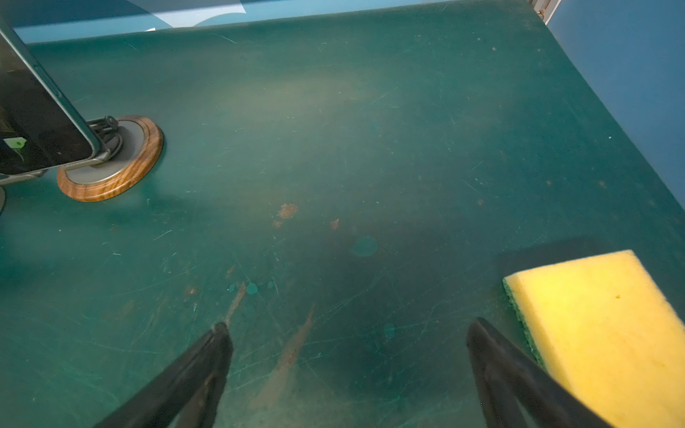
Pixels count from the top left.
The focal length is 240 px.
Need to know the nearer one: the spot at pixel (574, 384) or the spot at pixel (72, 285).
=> spot at pixel (574, 384)
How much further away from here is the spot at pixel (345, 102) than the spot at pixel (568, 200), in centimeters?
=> 6
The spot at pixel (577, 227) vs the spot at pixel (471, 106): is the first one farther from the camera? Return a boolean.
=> False
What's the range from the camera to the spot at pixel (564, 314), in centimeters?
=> 13
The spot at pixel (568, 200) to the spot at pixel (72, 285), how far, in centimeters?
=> 38
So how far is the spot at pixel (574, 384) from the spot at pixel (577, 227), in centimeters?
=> 10
